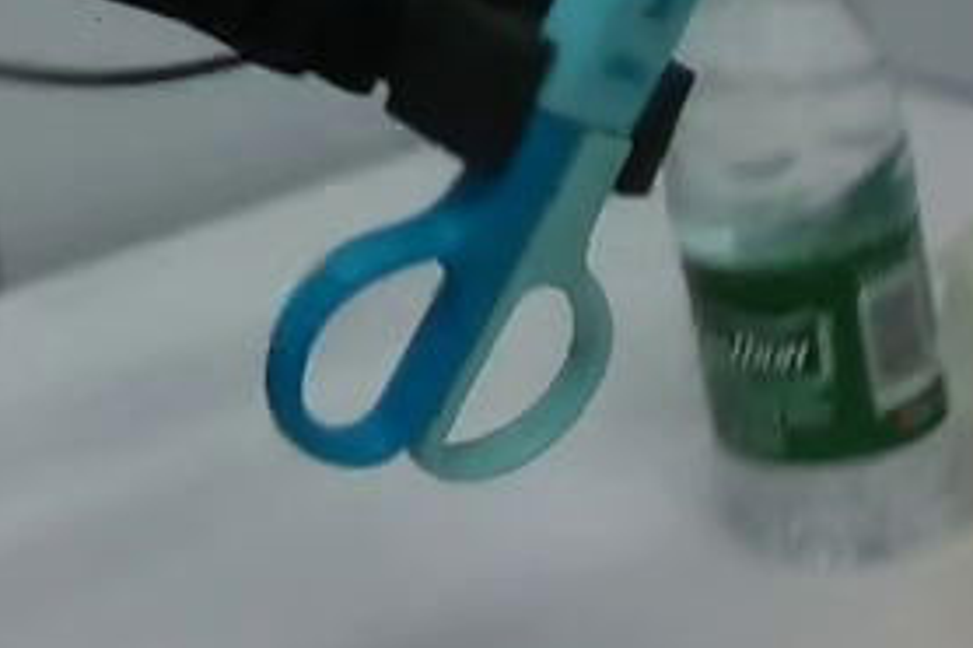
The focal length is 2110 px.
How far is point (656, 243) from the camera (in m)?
0.77
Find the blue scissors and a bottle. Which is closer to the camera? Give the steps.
Blue scissors: at (509, 232), depth ~ 34.0 cm
Bottle: at (789, 162), depth ~ 49.9 cm
Compare the depths: 34.0 < 49.9
Answer: blue scissors
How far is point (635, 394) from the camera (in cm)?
65.5
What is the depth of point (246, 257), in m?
0.86
